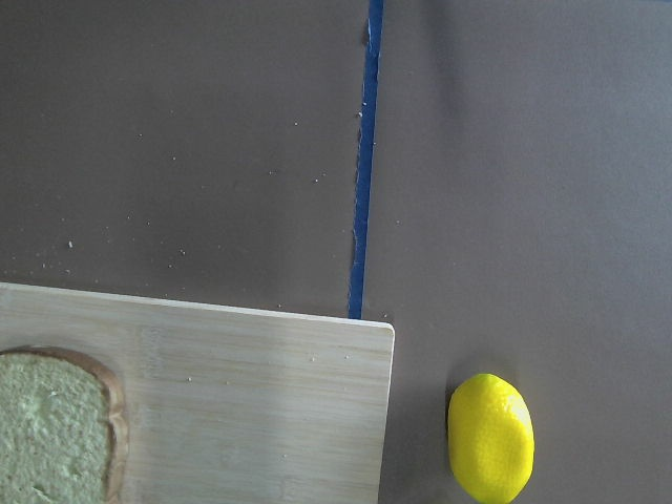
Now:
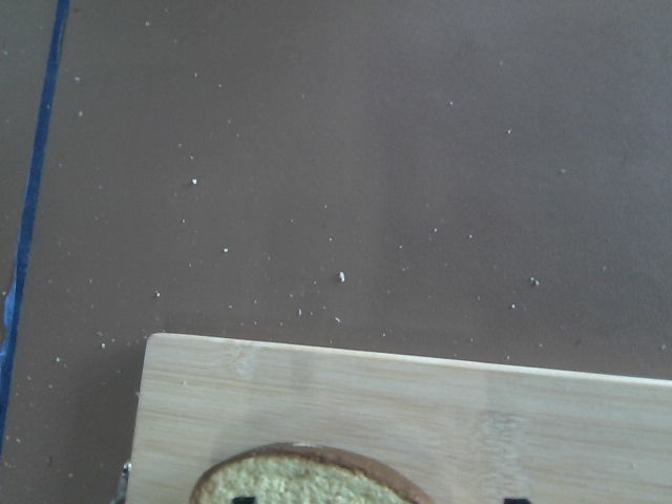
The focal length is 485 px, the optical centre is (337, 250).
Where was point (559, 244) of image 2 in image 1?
[196, 231]
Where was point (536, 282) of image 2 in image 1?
[183, 253]
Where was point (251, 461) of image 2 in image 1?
[3, 356]
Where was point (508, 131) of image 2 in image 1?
[173, 158]
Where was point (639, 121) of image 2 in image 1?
[244, 161]
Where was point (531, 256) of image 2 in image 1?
[181, 237]
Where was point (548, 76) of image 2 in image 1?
[198, 125]
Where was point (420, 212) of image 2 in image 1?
[119, 206]
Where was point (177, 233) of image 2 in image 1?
out of view
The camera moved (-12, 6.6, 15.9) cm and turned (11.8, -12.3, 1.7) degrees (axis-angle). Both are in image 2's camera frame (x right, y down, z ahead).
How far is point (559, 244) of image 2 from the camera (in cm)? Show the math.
Match in image 1: (196, 231)
Lens distortion: small
Corrected for the turn = (196, 231) rotated by (-11.8, 12.3, -1.7) degrees = (304, 333)
Parallax in x = 304 - 559 = -255 px
Pixels from centre = 304 - 337 = -33 px
Depth = (focal length × move right - pixels from centre × move ahead) / parallax = (485 × (-12) - (-33) × 15.9) / (-255) = (-5820 - (-524.7)) / (-255) = -5295.3 / (-255) = 20.8 cm
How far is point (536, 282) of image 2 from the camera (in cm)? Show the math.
Match in image 1: (183, 253)
Lens distortion: small
Corrected for the turn = (183, 253) rotated by (-11.8, 12.3, -1.7) degrees = (292, 355)
Parallax in x = 292 - 536 = -244 px
Pixels from centre = 292 - 337 = -45 px
Depth = (focal length × move right - pixels from centre × move ahead) / parallax = (485 × (-12) - (-45) × 15.9) / (-244) = (-5820 - (-715.5)) / (-244) = -5104.5 / (-244) = 20.9 cm
